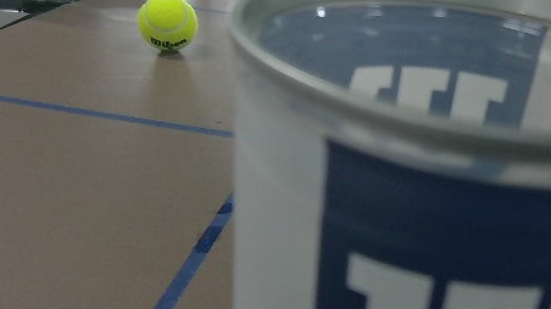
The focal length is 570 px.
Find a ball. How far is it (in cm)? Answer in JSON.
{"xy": [167, 21], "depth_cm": 66.1}
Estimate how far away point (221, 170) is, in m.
0.457
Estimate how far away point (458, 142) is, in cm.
12.7
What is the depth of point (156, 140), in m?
0.491
